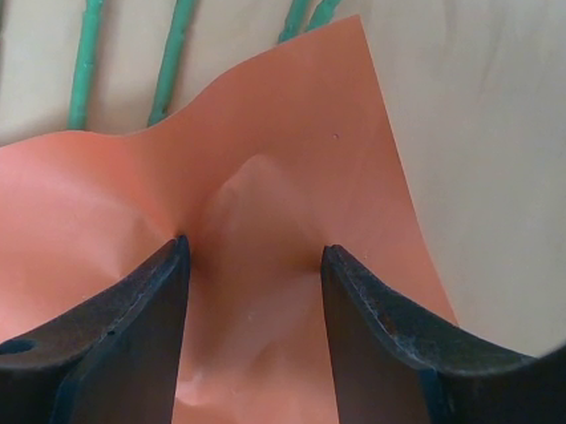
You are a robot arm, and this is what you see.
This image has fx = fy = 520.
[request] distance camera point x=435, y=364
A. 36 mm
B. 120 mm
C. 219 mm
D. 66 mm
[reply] D
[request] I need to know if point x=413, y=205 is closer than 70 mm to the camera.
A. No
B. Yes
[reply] A
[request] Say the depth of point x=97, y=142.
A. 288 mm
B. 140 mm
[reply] B
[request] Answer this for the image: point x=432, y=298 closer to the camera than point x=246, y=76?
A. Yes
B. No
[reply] B
